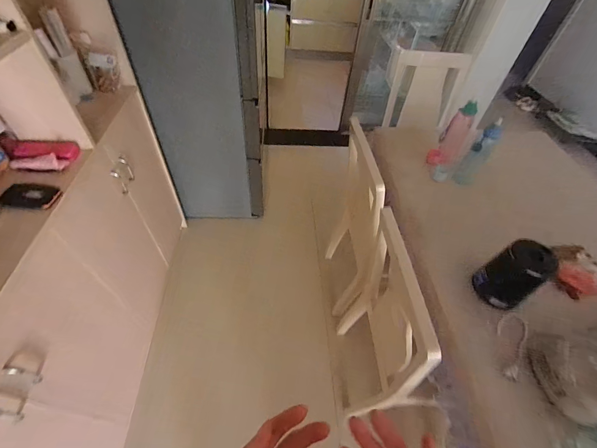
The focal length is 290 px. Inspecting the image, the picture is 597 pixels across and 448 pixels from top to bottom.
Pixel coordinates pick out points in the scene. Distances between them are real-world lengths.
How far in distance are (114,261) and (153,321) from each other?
41.5 cm

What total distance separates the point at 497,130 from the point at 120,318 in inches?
61.74

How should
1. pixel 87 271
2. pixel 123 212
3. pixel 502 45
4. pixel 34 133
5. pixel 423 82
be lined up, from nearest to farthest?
pixel 34 133 → pixel 87 271 → pixel 123 212 → pixel 423 82 → pixel 502 45

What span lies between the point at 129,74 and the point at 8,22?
1.737ft

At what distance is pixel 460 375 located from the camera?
2.458 feet

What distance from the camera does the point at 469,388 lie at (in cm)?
72.1

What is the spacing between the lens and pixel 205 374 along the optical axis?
1387 millimetres

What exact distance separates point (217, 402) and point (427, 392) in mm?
958

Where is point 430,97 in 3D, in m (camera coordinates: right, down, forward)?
(0.756, -0.727, 1.661)

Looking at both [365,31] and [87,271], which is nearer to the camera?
[87,271]

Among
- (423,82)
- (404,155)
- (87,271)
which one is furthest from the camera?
(423,82)

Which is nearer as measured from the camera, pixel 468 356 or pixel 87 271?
pixel 468 356

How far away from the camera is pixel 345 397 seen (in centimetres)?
127.4

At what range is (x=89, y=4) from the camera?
0.939 metres

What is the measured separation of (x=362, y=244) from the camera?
1.211 metres

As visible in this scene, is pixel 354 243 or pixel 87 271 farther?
pixel 354 243

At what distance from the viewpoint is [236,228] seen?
1858mm

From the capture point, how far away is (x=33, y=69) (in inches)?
30.31

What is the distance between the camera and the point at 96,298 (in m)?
1.080

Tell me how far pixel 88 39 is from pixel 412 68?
1.478 meters

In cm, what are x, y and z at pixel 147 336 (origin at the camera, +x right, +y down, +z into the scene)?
(-69.8, 52.0, 134.5)

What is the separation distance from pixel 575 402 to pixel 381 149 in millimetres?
1010

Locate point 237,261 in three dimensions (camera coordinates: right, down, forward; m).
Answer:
(-0.387, 0.238, 1.829)
